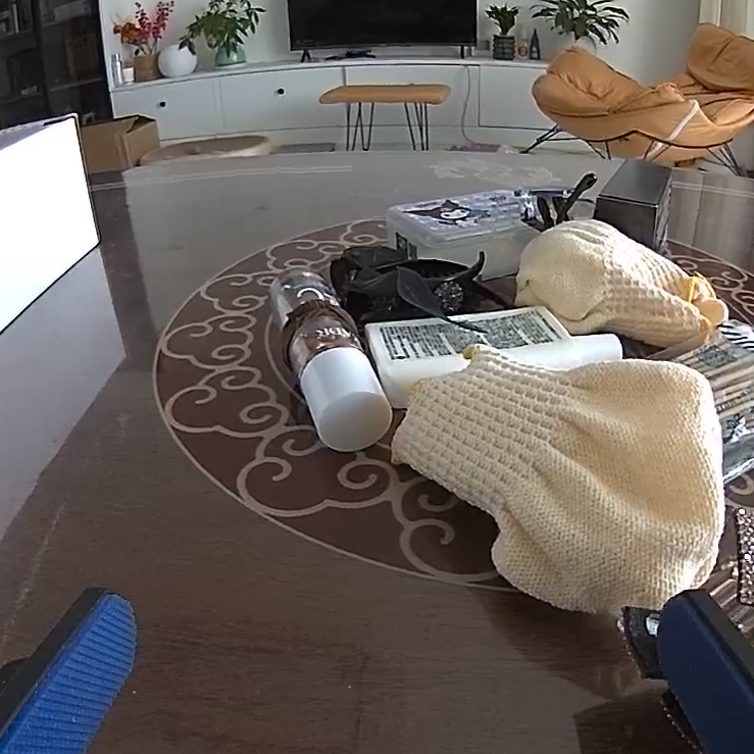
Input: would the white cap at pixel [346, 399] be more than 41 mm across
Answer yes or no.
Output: No
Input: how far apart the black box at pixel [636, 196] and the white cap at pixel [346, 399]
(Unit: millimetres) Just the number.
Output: 197
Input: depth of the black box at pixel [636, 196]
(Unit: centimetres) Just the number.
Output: 29.5
